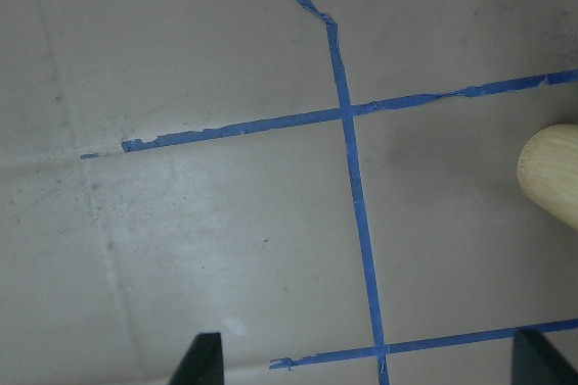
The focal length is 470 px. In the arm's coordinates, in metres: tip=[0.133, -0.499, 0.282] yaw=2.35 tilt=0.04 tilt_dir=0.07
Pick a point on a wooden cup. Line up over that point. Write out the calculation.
Wooden cup: pixel (573, 182)
Spot straight below the gripper: (351, 194)
Offset right in the image ≈ 0.154 m
Offset up in the image ≈ 0.025 m
Image right, in the arm's axes = (cos(yaw), sin(yaw)) = (cos(2.35), sin(2.35)) = (-0.703, 0.711)
Image up, in the arm's axes = (-sin(yaw), cos(yaw)) = (-0.711, -0.703)
Move = offset right · image right + offset up · image up = 0.154 · (-0.703, 0.711) + 0.025 · (-0.711, -0.703) = (-0.126, 0.092) m
Target = tip + move = (0.133, -0.499) + (-0.126, 0.092) = (0.007, -0.407) m
Distance to move = √((-0.126)² + 0.092²) = 0.156 m
Already lined up (within 0.02 m)? 0.156 ≥ 0.02, so no
